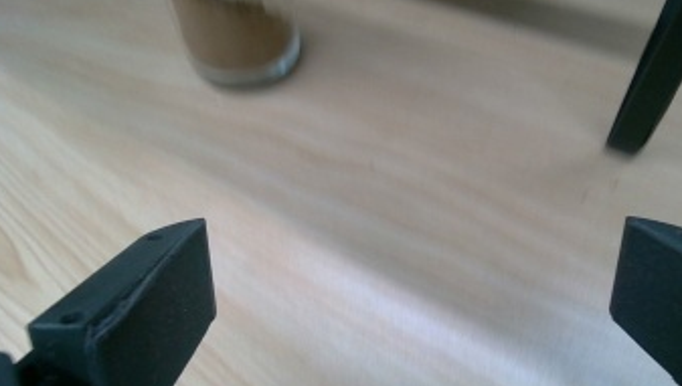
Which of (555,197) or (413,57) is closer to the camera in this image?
(555,197)

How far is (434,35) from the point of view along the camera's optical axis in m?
0.280

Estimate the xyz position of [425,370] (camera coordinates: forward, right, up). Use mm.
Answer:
(148, 29, -61)

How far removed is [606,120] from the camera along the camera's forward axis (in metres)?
0.225

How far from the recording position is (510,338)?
15.3 cm

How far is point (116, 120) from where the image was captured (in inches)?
9.66

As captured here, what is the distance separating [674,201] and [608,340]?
0.084 m

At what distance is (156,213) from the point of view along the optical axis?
7.86 inches

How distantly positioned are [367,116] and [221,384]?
14.7 centimetres

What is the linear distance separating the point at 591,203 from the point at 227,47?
0.643 feet

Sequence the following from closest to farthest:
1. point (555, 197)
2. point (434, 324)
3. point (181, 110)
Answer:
point (434, 324) → point (555, 197) → point (181, 110)

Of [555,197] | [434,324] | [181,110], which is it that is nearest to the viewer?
[434,324]

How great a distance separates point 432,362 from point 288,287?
61 millimetres

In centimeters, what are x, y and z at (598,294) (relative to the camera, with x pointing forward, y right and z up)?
(16.2, 9.9, -3.9)

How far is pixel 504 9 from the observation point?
0.294m

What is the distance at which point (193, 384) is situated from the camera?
5.90 inches

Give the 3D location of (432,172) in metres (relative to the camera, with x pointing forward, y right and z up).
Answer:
(0.208, 0.044, 0.010)

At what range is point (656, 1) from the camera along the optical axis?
0.950 ft

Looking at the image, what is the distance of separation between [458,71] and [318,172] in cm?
11.0

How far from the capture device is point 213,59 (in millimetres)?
244

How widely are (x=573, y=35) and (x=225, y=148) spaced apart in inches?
8.85

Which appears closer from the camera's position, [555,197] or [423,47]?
[555,197]

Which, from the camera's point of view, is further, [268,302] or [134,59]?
[134,59]
